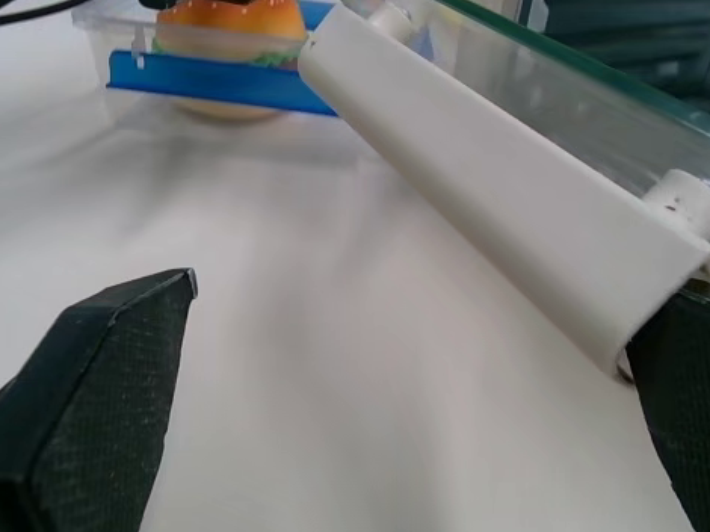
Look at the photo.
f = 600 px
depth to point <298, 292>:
0.264 m
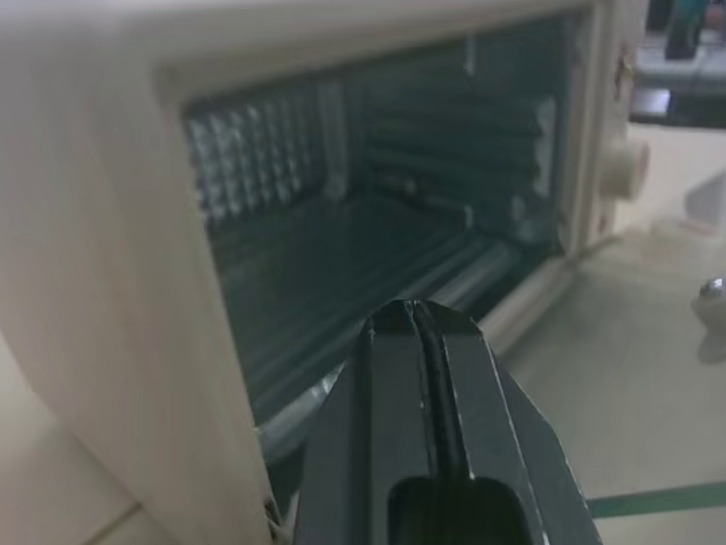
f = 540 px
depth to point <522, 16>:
0.184 m
